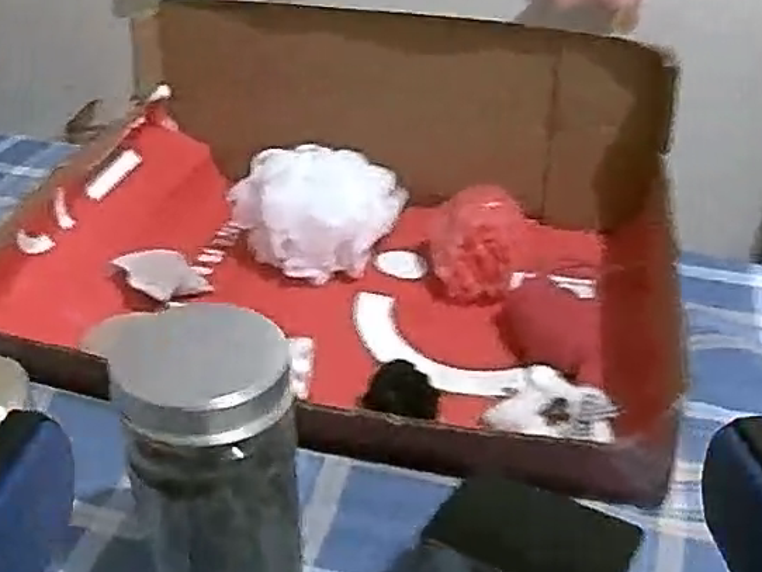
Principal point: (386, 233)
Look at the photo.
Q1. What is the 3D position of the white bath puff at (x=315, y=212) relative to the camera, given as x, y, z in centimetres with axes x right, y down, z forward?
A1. -3.9, 1.5, 50.1

